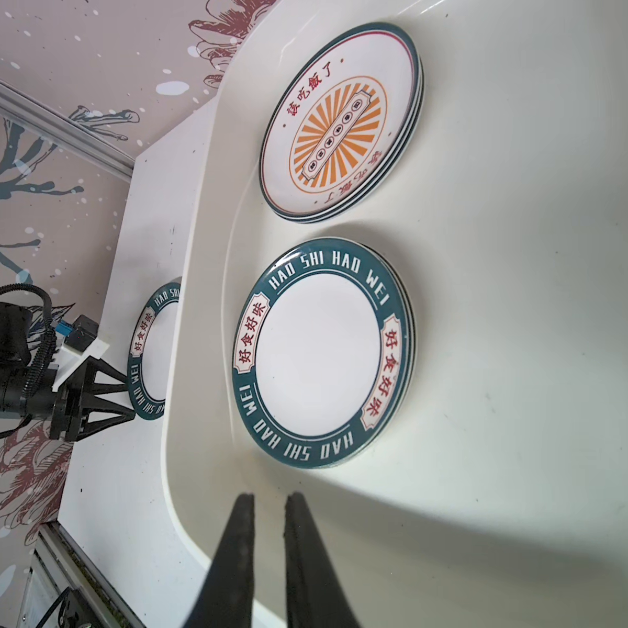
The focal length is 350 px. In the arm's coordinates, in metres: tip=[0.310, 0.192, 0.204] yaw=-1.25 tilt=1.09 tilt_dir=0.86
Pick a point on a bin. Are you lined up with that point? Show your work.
Bin: at (529, 272)
Spot straight below the gripper: (476, 485)
Offset right in the image ≈ 0.056 m
Offset up in the image ≈ 0.113 m
Image right, in the arm's axes = (cos(yaw), sin(yaw)) = (cos(-1.25), sin(-1.25)) = (0.315, -0.949)
Image up, in the arm's axes = (-sin(yaw), cos(yaw)) = (0.949, 0.315)
Move = offset right × image right + offset up × image up = 0.056 × (0.315, -0.949) + 0.113 × (0.949, 0.315) = (0.125, -0.018) m
New position = tip + move = (0.310, 0.192) + (0.125, -0.018) = (0.435, 0.174) m
Length of the move = √(0.125² + (-0.018)²) = 0.126 m
Lined up (within 0.02 m)? 0.126 ≥ 0.02, so no
